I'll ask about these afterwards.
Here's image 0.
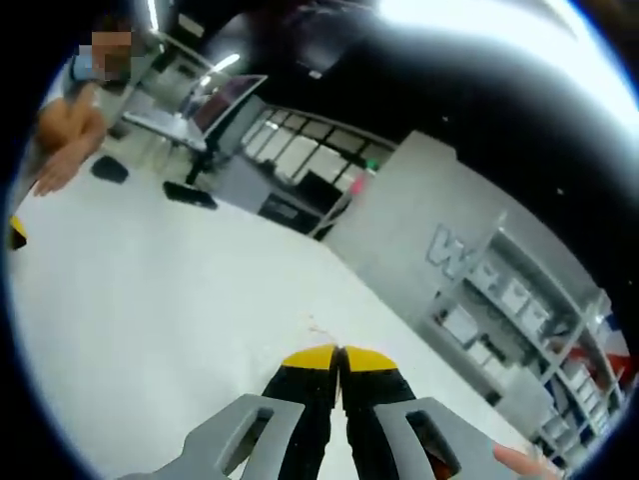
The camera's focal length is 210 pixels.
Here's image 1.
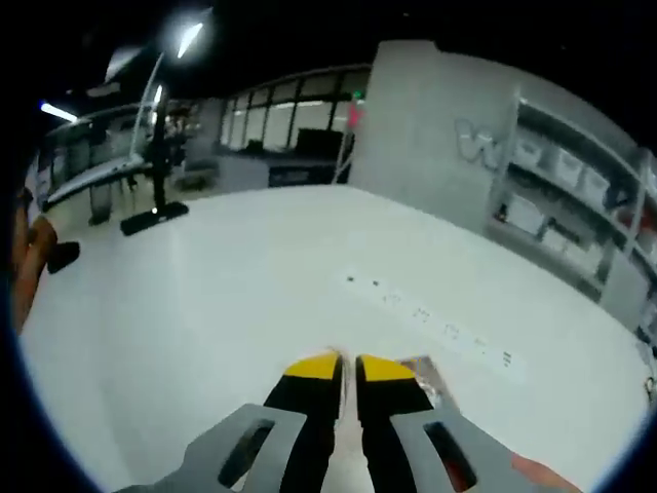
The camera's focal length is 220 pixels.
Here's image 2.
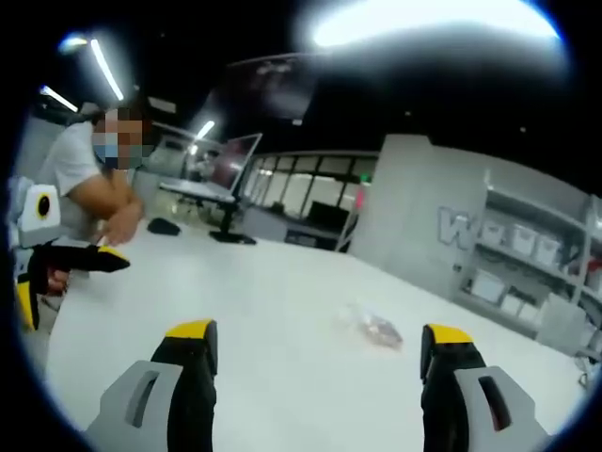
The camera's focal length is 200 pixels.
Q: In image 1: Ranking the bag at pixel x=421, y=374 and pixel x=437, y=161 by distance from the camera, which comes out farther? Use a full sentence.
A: Checking the bag at pixel x=421, y=374 against pixel x=437, y=161, the farther from the camera turns out to be pixel x=437, y=161.
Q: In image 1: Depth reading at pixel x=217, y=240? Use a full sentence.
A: The scene depth at pixel x=217, y=240 is 0.3 metres.
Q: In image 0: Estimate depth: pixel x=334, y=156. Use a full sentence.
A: Relative to the camera, pixel x=334, y=156 sits at a depth of 3.8 metres.
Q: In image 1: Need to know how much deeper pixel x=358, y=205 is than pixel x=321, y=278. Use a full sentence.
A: Relative to the camera, pixel x=358, y=205 is deeper than pixel x=321, y=278 by 0.4 metres.
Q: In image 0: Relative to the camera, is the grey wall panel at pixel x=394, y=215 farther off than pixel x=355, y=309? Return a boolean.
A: True
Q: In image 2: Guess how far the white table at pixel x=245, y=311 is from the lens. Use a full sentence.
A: The z-distance from the camera to the white table at pixel x=245, y=311 is 0.3 metres.
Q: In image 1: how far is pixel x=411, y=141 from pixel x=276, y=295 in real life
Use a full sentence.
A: The distance separating pixel x=276, y=295 and pixel x=411, y=141 is roughly 2.4 metres.
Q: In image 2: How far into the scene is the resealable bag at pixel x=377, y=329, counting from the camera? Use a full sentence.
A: From the lens, the resealable bag at pixel x=377, y=329 is about 0.3 metres away.
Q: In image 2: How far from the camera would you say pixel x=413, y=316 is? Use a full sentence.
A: Pixel x=413, y=316 appears at a camera distance of 0.5 metres.
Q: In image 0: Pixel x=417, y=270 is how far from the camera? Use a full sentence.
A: The distance between the lens and pixel x=417, y=270 is 2.3 metres.
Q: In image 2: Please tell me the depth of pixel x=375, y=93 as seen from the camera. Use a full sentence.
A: Judging by eye, pixel x=375, y=93 is 2.3 metres from the camera.
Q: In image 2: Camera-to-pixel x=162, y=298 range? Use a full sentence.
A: Pixel x=162, y=298 has a depth from the camera of 0.2 metres.
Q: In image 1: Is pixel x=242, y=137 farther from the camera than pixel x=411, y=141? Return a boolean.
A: True
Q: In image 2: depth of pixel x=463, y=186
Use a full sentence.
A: The distance from the camera to pixel x=463, y=186 is 2.0 metres.
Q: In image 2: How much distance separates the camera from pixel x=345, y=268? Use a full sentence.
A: From where the picture was taken, pixel x=345, y=268 is about 0.8 metres away.
